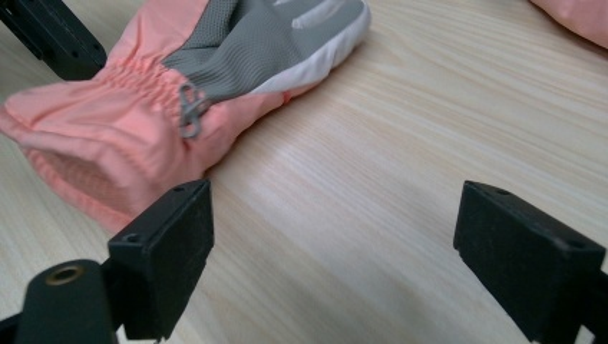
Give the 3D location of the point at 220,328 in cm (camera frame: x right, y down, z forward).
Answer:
(-3.2, 6.0, 11.9)

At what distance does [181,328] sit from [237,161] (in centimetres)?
8.0

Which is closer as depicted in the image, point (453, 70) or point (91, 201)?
point (91, 201)

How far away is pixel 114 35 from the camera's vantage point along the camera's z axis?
0.762ft

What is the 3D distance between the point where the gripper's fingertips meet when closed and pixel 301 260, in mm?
38

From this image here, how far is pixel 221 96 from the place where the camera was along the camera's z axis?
148 mm

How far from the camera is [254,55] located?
16.0cm

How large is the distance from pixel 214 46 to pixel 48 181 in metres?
0.10

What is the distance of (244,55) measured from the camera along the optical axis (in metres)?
0.16

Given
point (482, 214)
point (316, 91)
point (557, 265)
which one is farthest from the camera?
point (316, 91)

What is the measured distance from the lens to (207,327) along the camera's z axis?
12.0cm

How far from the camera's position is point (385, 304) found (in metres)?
0.12

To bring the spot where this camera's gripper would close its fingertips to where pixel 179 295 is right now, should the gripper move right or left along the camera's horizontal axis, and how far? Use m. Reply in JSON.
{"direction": "left", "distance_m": 0.038}

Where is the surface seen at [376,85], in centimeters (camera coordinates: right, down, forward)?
(4.4, -5.2, 18.8)

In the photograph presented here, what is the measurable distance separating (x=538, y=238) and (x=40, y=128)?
162mm

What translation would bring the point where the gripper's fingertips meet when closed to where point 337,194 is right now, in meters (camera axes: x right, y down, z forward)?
(0.007, 0.004, 0.036)

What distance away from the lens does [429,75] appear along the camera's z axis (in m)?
0.19

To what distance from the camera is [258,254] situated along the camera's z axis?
5.30 inches

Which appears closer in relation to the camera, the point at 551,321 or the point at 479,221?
the point at 551,321

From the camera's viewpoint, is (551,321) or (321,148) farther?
(321,148)

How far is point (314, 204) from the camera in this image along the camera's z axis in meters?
0.15

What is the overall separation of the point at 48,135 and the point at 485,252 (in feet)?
0.45

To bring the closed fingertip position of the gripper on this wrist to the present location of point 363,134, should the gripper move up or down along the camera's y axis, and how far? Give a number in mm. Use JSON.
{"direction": "up", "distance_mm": 27}

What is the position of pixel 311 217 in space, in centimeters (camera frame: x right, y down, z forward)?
(0.4, 2.1, 14.3)

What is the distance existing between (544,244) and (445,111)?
12.5cm

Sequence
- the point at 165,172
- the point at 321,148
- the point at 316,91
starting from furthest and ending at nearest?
the point at 316,91
the point at 321,148
the point at 165,172

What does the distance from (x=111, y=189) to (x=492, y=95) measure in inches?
7.71
